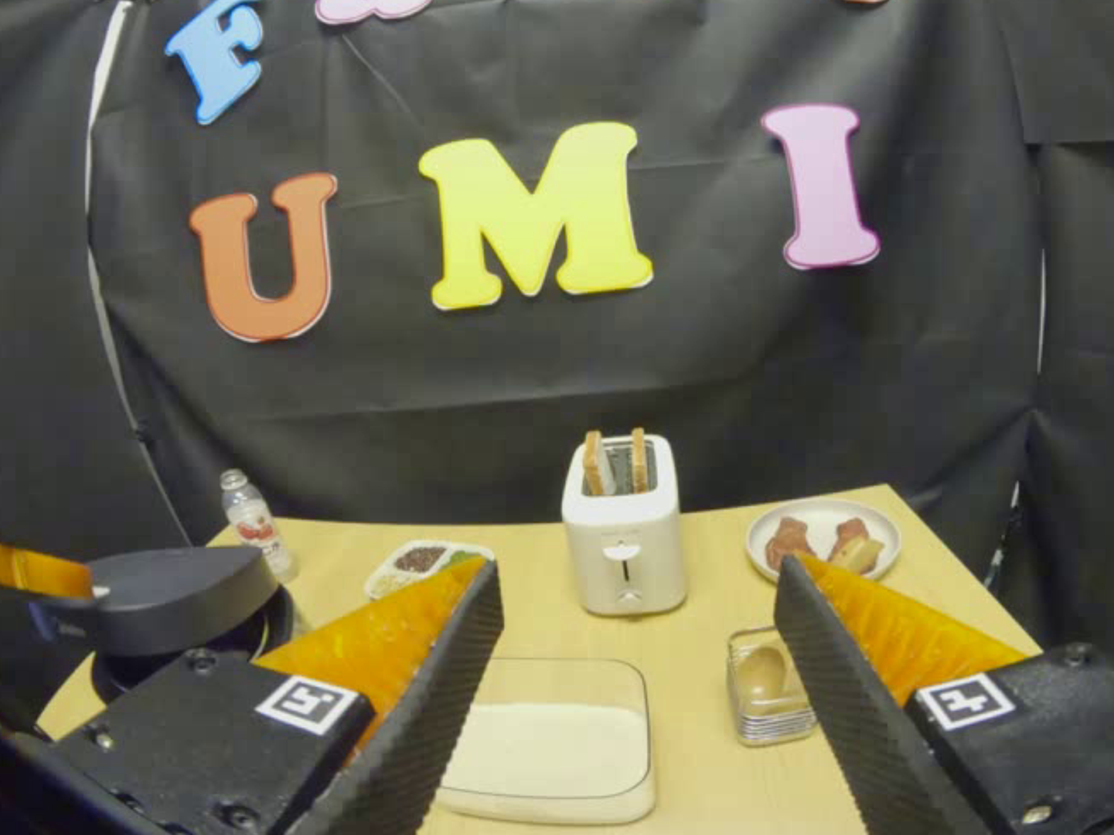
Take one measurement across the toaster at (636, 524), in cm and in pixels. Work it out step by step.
Real size ≈ 11.7 cm
Endpoints: (565, 531), (677, 521)
Size in pixels = sqrt((677 - 565)^2 + (531 - 521)^2) = 112 px
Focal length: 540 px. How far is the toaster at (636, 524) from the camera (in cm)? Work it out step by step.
Distance = focal length * real size / size in pixels = 540 * 11.7 / 112 = 56.4 cm
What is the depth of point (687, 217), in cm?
84.1
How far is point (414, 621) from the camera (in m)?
0.106
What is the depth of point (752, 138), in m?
0.818
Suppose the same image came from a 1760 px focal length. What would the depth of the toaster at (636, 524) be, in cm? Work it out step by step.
Distance = focal length * real size / size in pixels = 1760 * 11.7 / 112 = 183.9 cm
